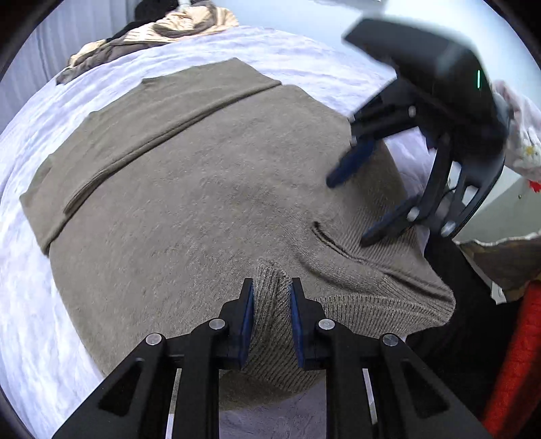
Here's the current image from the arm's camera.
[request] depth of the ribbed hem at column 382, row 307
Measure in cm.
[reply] 13.4 cm, roughly.
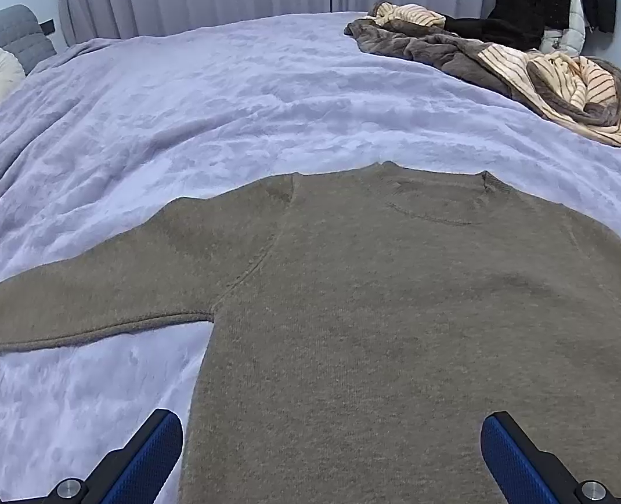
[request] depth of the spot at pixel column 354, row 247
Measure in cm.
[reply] 33.6 cm, roughly.
